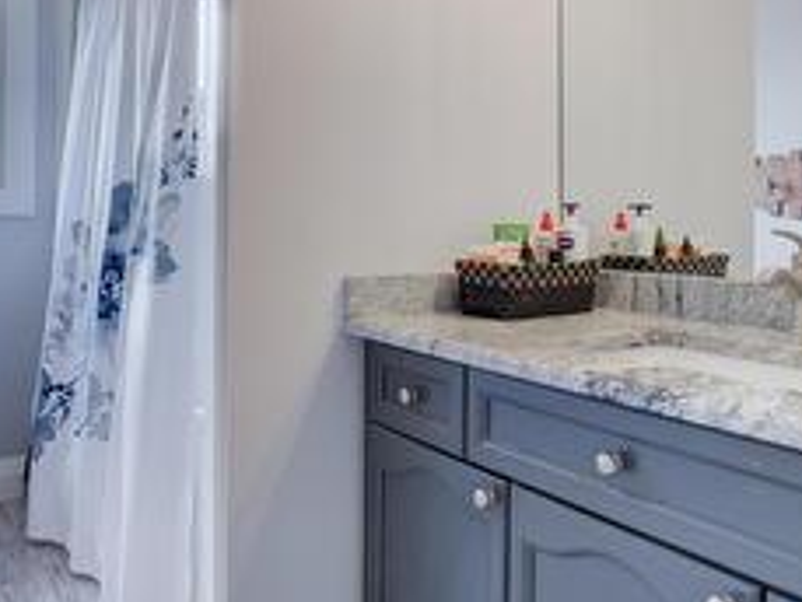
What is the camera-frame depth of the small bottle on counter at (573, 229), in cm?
184.8
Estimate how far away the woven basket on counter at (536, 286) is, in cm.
169.9
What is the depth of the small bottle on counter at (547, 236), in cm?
180.6
